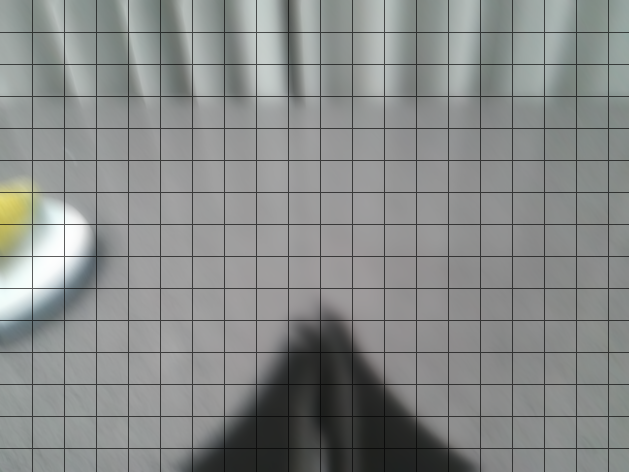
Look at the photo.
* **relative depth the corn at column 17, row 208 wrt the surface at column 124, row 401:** 5.0 inches
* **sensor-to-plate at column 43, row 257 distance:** 16.6 inches
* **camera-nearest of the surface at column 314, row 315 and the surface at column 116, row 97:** The surface at column 314, row 315
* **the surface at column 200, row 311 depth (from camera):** 14.5 inches
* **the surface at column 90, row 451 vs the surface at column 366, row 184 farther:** The surface at column 366, row 184
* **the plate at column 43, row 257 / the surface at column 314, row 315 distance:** 9.6 inches
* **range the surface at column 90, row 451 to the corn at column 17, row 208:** 9.8 inches
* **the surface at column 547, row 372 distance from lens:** 12.2 inches
